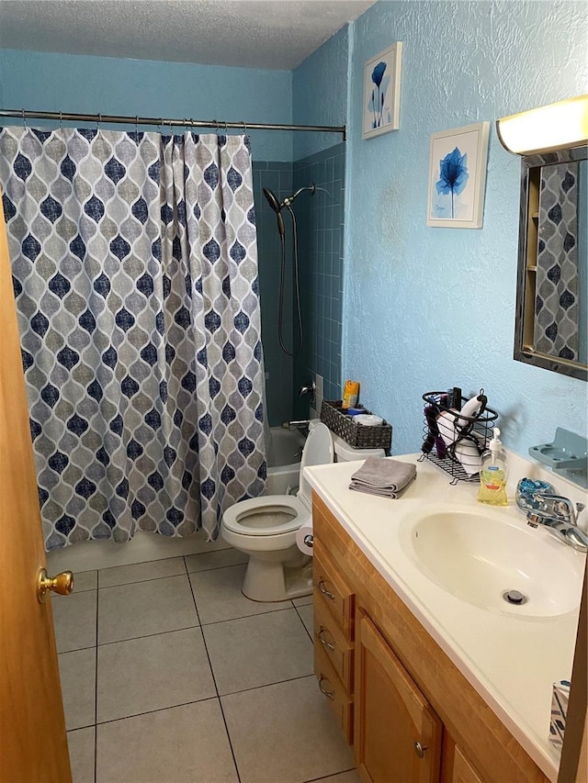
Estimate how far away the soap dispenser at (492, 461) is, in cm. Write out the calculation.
Edges: (494, 427), (494, 505)
True size ≈ 21.2 cm
Size in the image = 505 - 427 = 78 px
Focal length ≈ 630 px
Depth = focal length · true size / size in the image = 630 · 21.2 / 78 = 171.2 cm
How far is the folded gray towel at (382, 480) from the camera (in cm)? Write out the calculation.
Edges: (355, 471), (411, 484)
True size ≈ 16.7 cm
Size in the image = √((411 - 355)² + (484 - 471)²) = 57 px
Depth = focal length · true size / size in the image = 630 · 16.7 / 57 = 184.6 cm
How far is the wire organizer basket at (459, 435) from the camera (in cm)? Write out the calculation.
Edges: (455, 387), (455, 483)
True size ≈ 28.8 cm
Size in the image = 483 - 387 = 96 px
Depth = focal length · true size / size in the image = 630 · 28.8 / 96 = 189.0 cm
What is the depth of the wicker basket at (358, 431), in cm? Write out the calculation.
Edges: (320, 414), (391, 444)
True size ≈ 31.4 cm
Size in the image = √((391 - 320)² + (444 - 414)²) = 77 px
Depth = focal length · true size / size in the image = 630 · 31.4 / 77 = 256.9 cm
